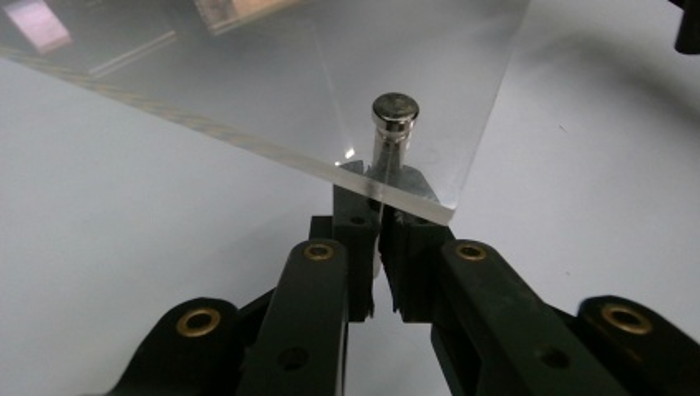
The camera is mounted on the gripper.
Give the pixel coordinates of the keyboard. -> can't see any keyboard
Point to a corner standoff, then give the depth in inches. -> (393, 124), 3.2 in
